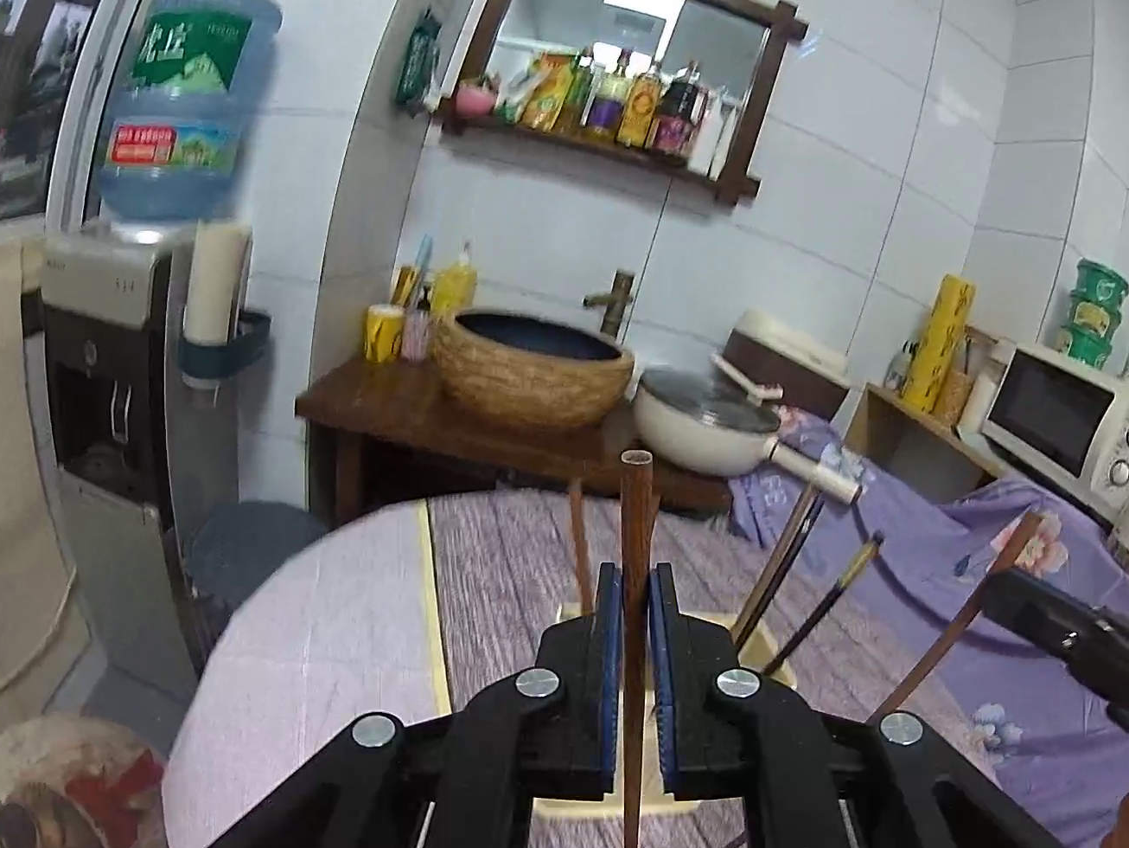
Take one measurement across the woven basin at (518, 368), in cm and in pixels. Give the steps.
Real size ≈ 35.1 cm
Edges: (432, 350), (622, 394)
Size in the image = √((622 − 432)² + (394 − 350)²) = 195 px
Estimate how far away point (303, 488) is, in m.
0.901
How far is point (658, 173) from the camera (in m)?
1.120
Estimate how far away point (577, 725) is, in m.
0.073
